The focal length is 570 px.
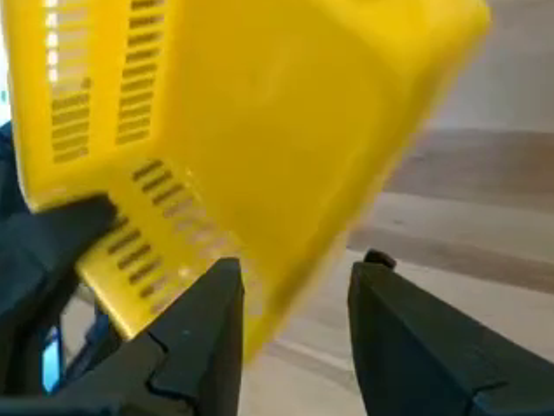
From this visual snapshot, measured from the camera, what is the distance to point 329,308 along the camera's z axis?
0.419 metres

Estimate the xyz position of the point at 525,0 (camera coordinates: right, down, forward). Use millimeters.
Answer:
(135, -113, 313)

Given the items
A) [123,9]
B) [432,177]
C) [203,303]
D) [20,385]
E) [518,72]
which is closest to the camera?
[203,303]

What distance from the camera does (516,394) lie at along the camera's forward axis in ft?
0.202

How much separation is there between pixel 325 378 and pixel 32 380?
0.261 m

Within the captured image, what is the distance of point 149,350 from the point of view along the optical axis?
0.068 metres

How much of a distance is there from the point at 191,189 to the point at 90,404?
193 mm

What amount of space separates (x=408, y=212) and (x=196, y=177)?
0.615 ft

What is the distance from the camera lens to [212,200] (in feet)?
0.728

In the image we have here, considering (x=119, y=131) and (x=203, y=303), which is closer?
(x=203, y=303)

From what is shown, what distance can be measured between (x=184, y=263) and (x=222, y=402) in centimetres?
14.0

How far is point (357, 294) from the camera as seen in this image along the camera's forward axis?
0.328 ft

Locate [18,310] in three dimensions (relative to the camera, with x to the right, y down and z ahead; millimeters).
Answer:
(-87, 34, 188)

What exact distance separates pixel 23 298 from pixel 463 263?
25.5cm

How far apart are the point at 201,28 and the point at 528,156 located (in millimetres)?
208

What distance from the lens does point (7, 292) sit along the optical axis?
18.6cm

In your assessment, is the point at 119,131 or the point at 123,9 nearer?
the point at 123,9

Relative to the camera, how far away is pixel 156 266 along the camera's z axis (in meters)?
0.209

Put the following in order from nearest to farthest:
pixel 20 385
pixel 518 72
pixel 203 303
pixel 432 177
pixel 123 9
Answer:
pixel 203 303 → pixel 123 9 → pixel 20 385 → pixel 518 72 → pixel 432 177

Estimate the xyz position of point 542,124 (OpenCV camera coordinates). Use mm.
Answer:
(143, -45, 314)

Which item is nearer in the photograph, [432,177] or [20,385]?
[20,385]

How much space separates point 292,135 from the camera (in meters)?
0.188

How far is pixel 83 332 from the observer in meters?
0.637
